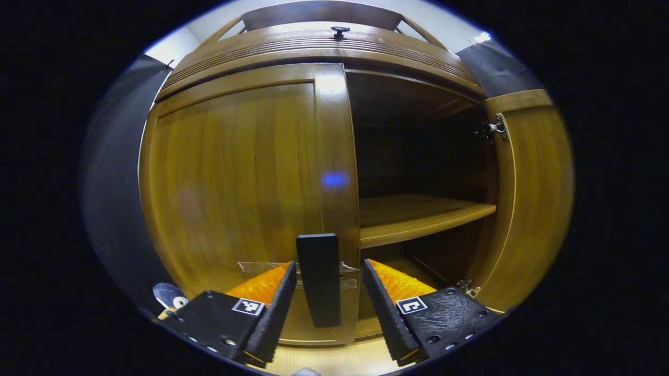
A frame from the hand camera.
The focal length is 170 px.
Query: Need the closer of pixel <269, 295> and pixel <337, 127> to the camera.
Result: Pixel <269, 295>
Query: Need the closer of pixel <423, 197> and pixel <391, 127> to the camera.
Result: Pixel <423, 197>
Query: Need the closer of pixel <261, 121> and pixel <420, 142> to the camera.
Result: Pixel <261, 121>
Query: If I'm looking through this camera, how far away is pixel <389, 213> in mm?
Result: 250 millimetres
